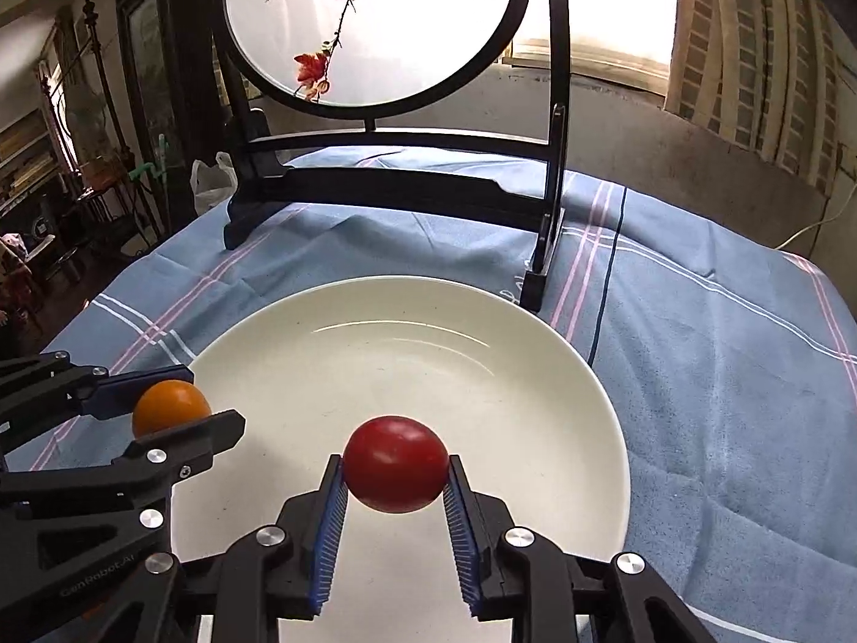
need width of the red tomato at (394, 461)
approx. 3.1 cm
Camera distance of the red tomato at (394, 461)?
approx. 10.3 cm
